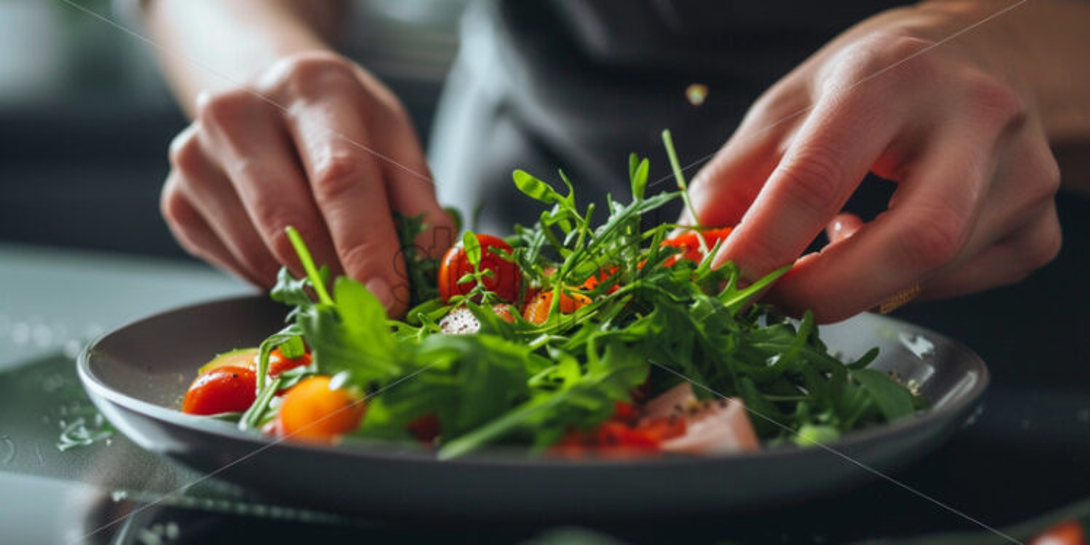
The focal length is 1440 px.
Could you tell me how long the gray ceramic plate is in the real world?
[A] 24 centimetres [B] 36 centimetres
A
